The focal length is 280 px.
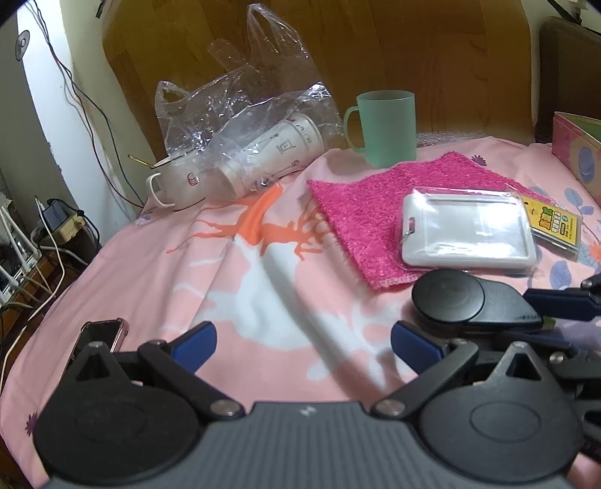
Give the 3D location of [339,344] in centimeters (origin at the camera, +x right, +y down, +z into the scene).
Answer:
(1.8, 5.0, 15.7)

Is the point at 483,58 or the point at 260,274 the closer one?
the point at 260,274

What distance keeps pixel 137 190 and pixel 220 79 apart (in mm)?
357

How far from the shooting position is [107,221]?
0.54m

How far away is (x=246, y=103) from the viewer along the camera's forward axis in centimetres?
40.8

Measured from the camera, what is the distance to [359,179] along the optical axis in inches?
13.35

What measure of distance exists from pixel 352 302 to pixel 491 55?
450 mm

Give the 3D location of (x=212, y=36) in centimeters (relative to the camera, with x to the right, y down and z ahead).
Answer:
(-16.1, -37.4, 34.1)

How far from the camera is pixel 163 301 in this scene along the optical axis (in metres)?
0.23

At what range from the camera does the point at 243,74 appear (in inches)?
15.09

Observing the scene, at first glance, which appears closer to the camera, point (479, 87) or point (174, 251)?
point (174, 251)

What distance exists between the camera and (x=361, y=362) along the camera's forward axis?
5.72 inches

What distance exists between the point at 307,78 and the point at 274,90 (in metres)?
0.06

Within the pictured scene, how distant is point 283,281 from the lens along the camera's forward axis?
21.3 centimetres

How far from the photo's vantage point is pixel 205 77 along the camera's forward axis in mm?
394

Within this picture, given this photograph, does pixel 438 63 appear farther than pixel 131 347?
Yes

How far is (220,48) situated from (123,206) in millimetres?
453

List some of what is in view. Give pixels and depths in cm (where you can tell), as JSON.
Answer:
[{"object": "pink box", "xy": [577, 149]}, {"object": "white paper cup", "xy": [274, 158], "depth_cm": 36.9}, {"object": "pink bedsheet", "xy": [150, 271], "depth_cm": 27.8}, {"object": "green mug", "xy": [387, 128], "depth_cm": 32.7}, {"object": "crumpled clear plastic bag", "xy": [243, 110]}, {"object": "phone", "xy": [101, 334], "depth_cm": 20.8}]
